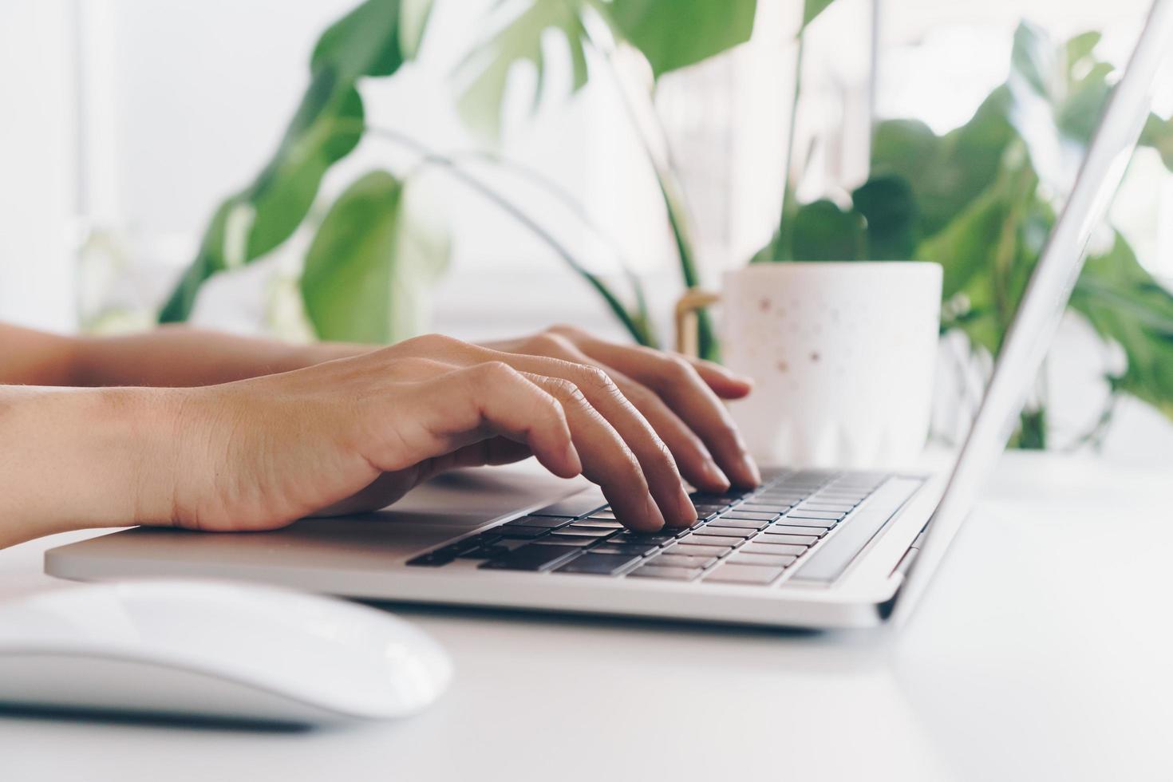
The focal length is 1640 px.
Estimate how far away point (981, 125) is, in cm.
71.5
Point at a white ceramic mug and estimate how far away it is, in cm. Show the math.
Pixel: (830, 357)
Edge pixels: (677, 309), (930, 392)
Apparent size = √((930 − 677)² + (392 − 309)²) = 266 px
Actual size ≈ 10.4 cm
Depth = focal length × actual size ÷ apparent size = 1640 × 10.4 ÷ 266 = 64.1 cm
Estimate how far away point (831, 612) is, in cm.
37.3
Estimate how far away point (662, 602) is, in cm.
38.2
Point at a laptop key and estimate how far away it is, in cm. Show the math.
Pixel: (533, 558)
Edge pixels: (479, 565), (581, 551)
Apparent size = √((581 − 479)² + (565 − 551)²) = 103 px
Actual size ≈ 2.5 cm
Depth = focal length × actual size ÷ apparent size = 1640 × 2.5 ÷ 103 = 39.8 cm
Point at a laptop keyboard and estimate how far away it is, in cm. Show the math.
Pixel: (706, 547)
Edge pixels: (411, 562), (918, 487)
Apparent size = √((918 − 411)² + (562 − 487)²) = 513 px
Actual size ≈ 13.7 cm
Depth = focal length × actual size ÷ apparent size = 1640 × 13.7 ÷ 513 = 43.8 cm
